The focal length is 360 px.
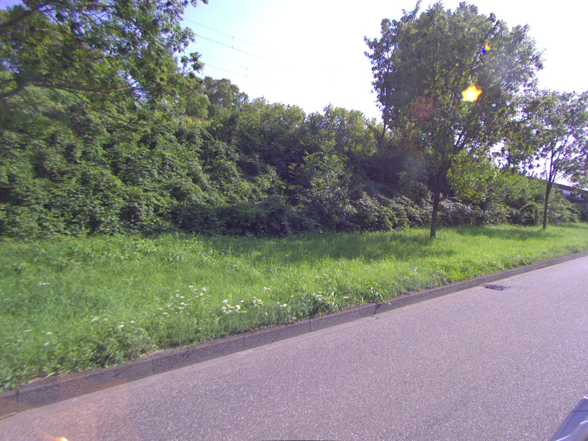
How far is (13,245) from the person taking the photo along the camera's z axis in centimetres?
774

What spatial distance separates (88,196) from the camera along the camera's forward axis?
390 inches

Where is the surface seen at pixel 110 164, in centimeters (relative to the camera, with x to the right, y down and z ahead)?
(-603, -178, 1215)

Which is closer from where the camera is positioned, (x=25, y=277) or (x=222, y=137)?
(x=25, y=277)

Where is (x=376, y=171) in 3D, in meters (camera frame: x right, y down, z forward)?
(5.26, -3.01, 23.07)

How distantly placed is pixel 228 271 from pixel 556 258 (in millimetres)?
10876

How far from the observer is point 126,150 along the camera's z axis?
12.8 meters

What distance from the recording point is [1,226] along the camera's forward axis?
8164mm

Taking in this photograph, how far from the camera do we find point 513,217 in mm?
27471

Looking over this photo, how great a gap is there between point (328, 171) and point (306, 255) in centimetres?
847

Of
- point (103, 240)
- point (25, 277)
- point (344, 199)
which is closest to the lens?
point (25, 277)

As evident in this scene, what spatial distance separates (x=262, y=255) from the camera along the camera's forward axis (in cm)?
820

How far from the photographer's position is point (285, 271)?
22.9ft

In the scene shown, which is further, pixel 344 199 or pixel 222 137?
pixel 222 137

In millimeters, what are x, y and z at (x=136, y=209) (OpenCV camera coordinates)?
(-4222, -282, 9859)

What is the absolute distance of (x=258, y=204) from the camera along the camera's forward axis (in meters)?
12.6

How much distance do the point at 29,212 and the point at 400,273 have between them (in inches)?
335

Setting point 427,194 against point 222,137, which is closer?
point 222,137

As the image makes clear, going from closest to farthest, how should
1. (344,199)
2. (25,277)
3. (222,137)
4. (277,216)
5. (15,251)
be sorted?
(25,277) < (15,251) < (277,216) < (344,199) < (222,137)

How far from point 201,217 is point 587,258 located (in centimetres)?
1336

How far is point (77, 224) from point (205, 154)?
7.36 m

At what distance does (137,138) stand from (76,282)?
1053 centimetres

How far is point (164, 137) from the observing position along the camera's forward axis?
49.1 feet
